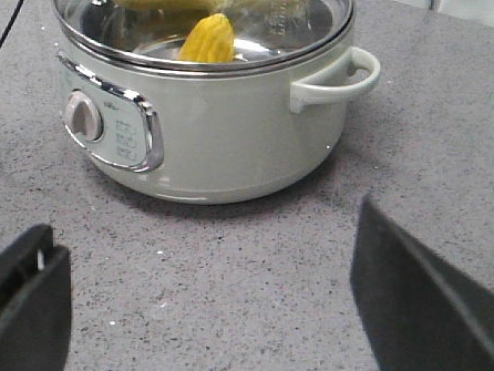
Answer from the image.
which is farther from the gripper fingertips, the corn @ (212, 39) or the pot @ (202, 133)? the corn
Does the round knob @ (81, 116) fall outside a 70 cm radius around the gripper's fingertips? no
